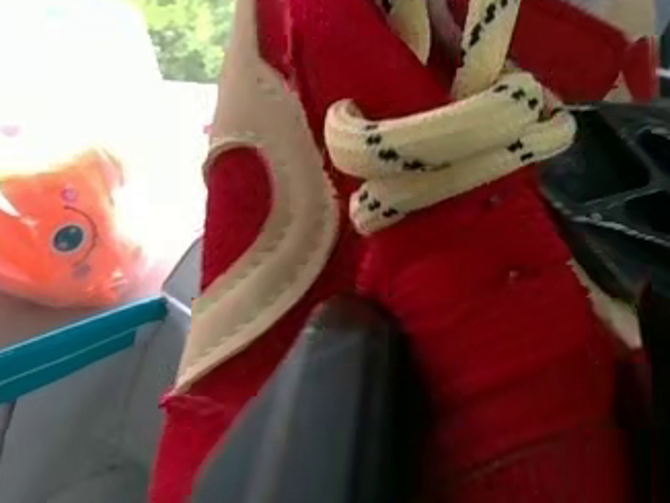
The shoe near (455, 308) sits 8.2 centimeters from the camera.
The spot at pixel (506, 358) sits 8.0 centimeters from the camera.
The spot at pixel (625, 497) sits 7.9 centimeters from the camera.
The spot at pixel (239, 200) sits 10.9 centimeters from the camera.
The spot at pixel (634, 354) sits 8.6 centimeters from the camera.
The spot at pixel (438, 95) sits 8.7 centimeters from the camera.
